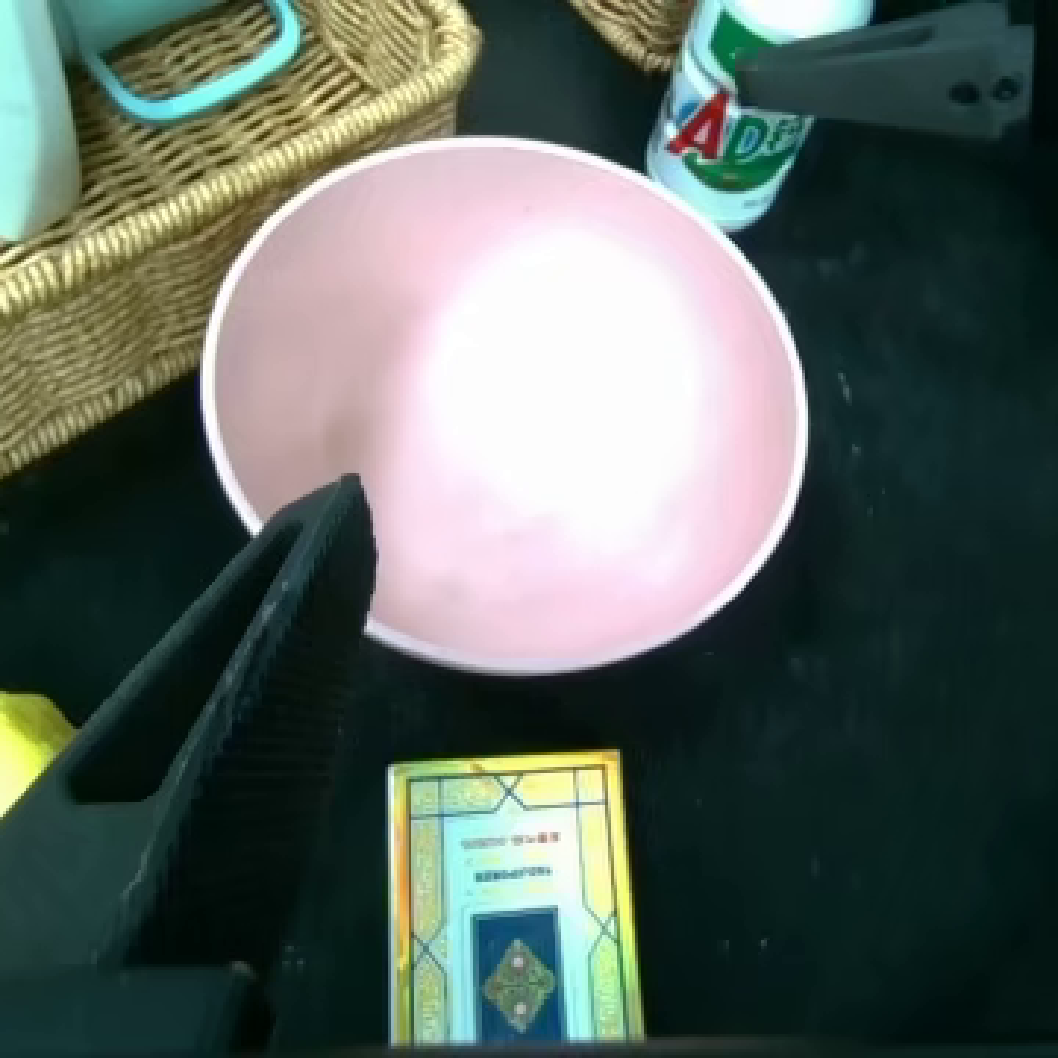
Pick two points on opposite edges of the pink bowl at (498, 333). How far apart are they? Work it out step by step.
Physical size ≈ 14.9 cm
Opposite edges: (283, 207), (732, 595)
Apparent size = sqrt((732 - 283)^2 + (595 - 207)^2) = 593 px
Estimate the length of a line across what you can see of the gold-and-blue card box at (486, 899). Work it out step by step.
Physical size ≈ 5.9 cm
Opposite edges: (392, 901), (630, 897)
Apparent size = sqrt((630 - 392)^2 + (901 - 897)^2) = 238 px
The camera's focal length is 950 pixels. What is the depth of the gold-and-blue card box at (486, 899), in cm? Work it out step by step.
Distance = focal length * physical size / apparent size = 950 * 5.9 / 238 = 23.6 cm
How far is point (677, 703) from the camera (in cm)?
28.3
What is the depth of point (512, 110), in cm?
35.8
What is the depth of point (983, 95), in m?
0.239
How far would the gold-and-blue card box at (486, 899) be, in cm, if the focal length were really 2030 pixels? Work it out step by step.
Distance = focal length * physical size / apparent size = 2030 * 5.9 / 238 = 50.3 cm
